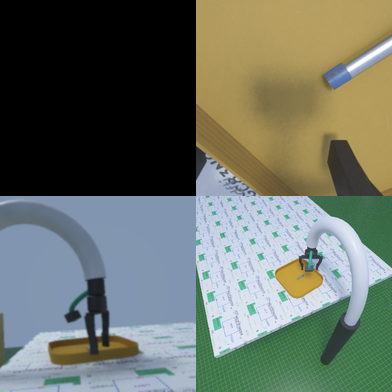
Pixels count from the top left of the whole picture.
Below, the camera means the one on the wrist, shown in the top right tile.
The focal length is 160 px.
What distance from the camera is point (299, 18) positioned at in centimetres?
8.0

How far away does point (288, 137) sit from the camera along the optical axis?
112 millimetres

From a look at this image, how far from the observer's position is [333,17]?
0.265 feet

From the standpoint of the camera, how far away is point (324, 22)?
3.21 inches

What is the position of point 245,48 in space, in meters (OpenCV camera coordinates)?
(-0.026, -0.026, 0.084)

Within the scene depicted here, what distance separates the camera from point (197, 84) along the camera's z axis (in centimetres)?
9.1

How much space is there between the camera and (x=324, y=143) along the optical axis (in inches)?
4.56

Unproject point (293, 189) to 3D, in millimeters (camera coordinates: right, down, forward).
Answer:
(-1, 77, 136)

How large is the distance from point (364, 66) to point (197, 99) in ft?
0.312

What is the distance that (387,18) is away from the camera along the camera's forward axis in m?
0.083

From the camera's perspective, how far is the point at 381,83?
9.8 centimetres

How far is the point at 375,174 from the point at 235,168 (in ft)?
0.355

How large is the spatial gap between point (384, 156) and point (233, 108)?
0.372 ft

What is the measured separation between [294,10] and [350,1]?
0.087 ft
